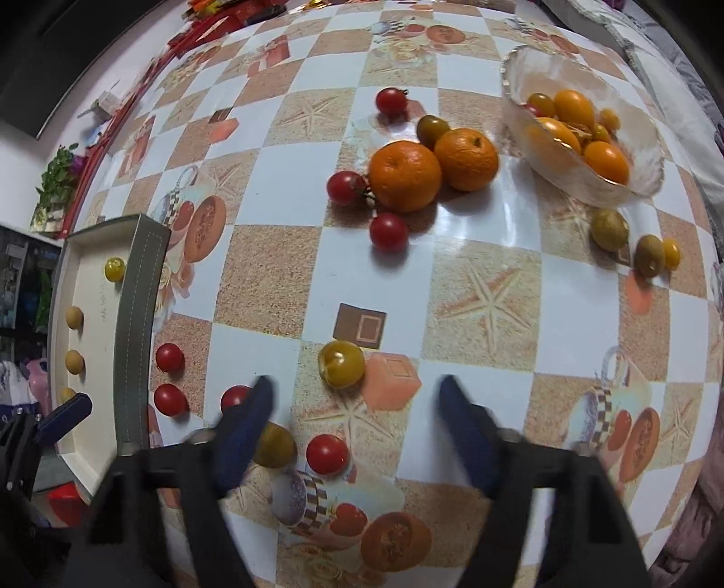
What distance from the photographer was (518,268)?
12.9 cm

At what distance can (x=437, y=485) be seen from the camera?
0.397 feet

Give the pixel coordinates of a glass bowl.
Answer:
(584, 181)

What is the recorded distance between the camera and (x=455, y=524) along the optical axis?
0.374 ft

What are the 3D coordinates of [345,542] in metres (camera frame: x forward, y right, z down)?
(0.124, -0.006, 0.140)

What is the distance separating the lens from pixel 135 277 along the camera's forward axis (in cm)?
15.3

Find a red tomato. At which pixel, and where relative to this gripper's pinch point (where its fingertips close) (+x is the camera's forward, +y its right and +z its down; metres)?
(327, 453), offset (-0.010, -0.014, 0.032)

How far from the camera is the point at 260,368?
0.150 meters

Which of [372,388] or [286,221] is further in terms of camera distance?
[286,221]

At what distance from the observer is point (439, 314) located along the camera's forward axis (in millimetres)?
135

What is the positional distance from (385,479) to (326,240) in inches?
5.31

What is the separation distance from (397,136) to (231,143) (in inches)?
5.37

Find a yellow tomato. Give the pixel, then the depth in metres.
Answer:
[340,364], 0.123 metres

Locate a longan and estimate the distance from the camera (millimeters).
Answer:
(277,446), 122 millimeters

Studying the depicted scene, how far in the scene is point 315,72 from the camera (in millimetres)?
182

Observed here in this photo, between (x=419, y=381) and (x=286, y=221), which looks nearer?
(x=419, y=381)

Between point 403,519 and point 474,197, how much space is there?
18.5 cm

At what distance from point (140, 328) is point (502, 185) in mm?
263

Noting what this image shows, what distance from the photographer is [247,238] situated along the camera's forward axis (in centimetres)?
16.4

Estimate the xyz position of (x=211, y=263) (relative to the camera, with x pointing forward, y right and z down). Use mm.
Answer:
(168, -97, -30)
